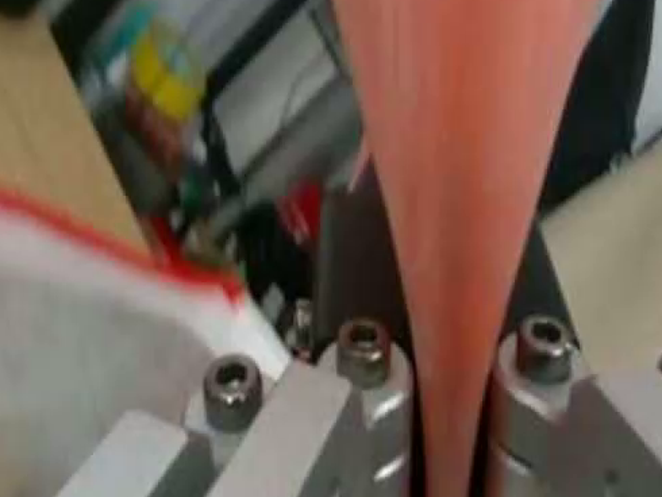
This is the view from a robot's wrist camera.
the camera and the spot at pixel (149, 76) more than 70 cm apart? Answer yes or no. Yes.
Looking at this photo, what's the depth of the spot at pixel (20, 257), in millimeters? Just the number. 256
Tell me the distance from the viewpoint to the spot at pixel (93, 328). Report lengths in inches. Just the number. 11.9
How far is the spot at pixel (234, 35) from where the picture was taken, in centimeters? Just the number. 141.8
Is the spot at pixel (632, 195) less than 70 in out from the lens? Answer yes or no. Yes.
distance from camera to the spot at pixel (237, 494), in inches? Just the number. 2.9
